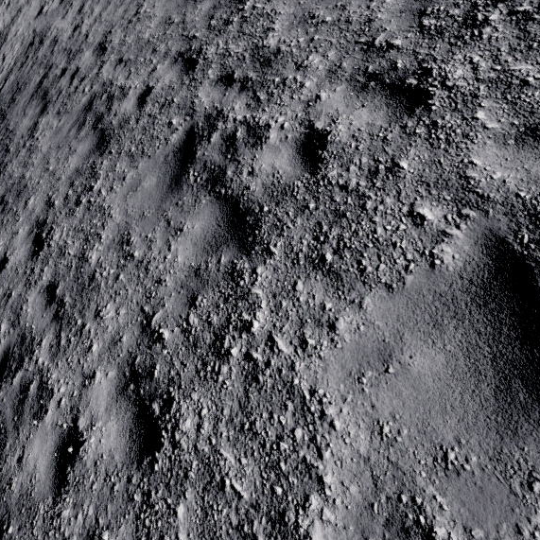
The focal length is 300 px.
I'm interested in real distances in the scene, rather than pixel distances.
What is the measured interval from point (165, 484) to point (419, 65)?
4652 mm

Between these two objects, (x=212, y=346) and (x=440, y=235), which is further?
(x=212, y=346)

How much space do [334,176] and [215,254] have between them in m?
1.48

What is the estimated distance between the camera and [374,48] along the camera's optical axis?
363cm

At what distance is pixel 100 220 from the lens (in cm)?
456

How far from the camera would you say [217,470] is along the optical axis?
7.61ft

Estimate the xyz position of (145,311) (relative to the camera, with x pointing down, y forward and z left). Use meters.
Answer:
(0.47, 3.38, 1.41)

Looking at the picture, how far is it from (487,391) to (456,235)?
1.13 metres

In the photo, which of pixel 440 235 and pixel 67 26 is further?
pixel 67 26

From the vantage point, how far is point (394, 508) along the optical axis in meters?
1.81

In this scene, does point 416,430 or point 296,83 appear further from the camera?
point 296,83

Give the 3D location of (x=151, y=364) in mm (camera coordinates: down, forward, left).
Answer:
(965, 3022, 1204)

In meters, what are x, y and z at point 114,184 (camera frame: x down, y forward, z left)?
(-1.36, 4.83, 2.49)

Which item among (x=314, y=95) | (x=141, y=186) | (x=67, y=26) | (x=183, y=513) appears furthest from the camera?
(x=67, y=26)

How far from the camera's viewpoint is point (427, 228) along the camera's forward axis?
8.11ft

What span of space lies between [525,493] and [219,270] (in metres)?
2.72

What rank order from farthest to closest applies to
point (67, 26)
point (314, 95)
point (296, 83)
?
1. point (67, 26)
2. point (296, 83)
3. point (314, 95)

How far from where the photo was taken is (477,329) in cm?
204

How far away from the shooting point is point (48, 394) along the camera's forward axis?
3449 mm

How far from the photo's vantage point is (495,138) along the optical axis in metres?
2.56

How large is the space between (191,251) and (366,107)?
246 centimetres

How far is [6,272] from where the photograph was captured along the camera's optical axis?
5.15m

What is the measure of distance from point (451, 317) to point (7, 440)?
15.8 feet
